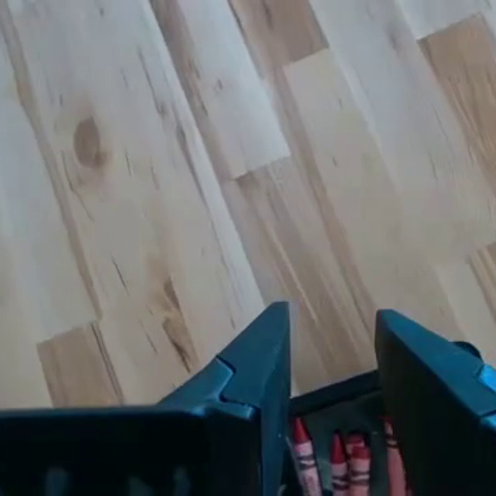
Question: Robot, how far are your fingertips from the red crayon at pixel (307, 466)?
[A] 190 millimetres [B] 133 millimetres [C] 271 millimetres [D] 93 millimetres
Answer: [B]

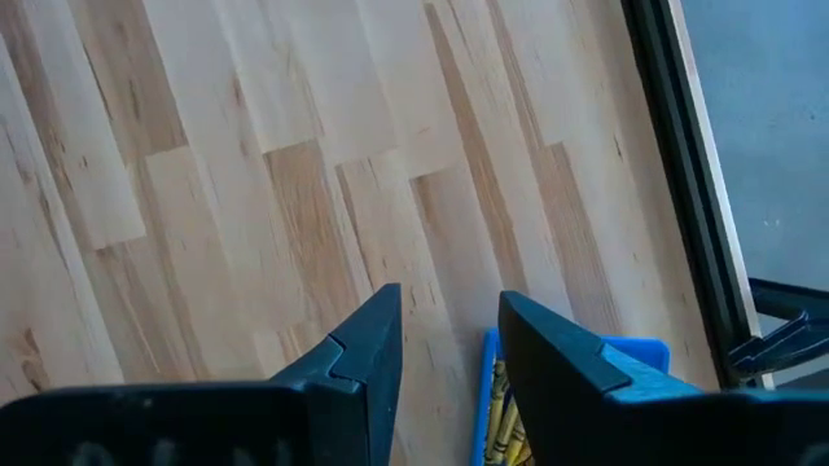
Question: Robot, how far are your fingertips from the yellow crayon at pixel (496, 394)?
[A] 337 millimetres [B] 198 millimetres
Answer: [B]

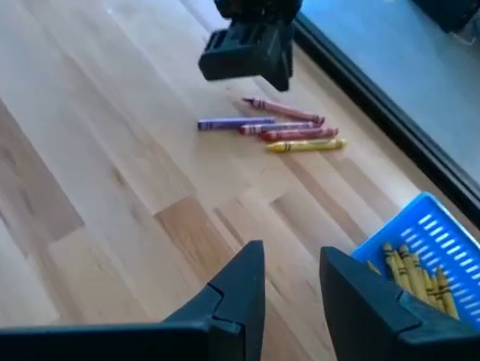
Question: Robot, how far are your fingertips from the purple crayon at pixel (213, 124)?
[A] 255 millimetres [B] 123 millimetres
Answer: [A]

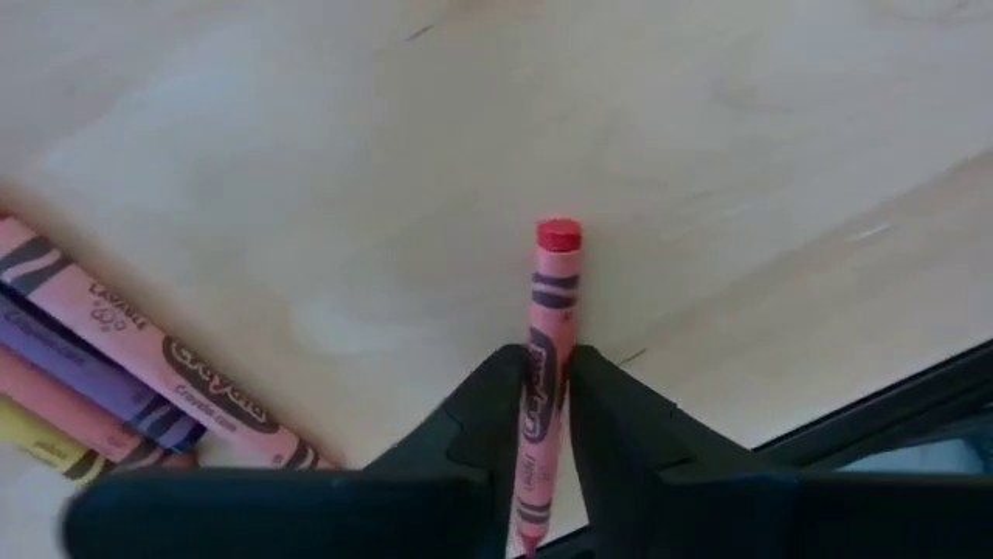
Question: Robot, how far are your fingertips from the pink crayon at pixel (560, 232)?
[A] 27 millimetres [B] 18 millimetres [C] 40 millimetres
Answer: [C]

